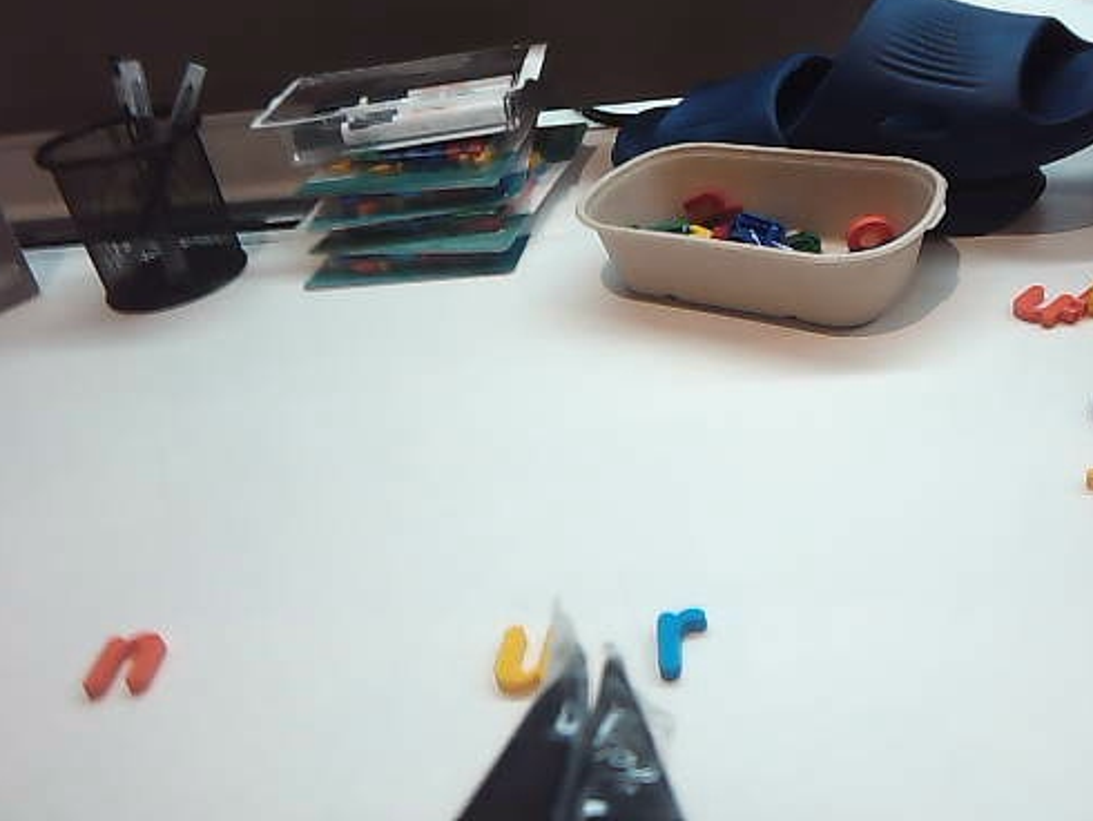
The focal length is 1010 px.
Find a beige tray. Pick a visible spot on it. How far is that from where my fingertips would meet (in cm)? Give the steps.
Where the fingertips would meet: pixel (589, 677), depth ≈ 9.6 cm
Beige tray: pixel (813, 190), depth ≈ 56.4 cm
Forward = object depth - fingertip depth = 56.4 - 9.6 = 46.8 cm
Right of the fingertips ≈ 8.1 cm
Down from the fingertips ≈ -8.8 cm
Straight-line distance = √(forward² + right² + down²) = √(46.8² + 8.1² + (-8.8)²) = 48.3 cm
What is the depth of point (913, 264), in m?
0.484
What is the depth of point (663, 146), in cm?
62.4
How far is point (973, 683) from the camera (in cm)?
31.0
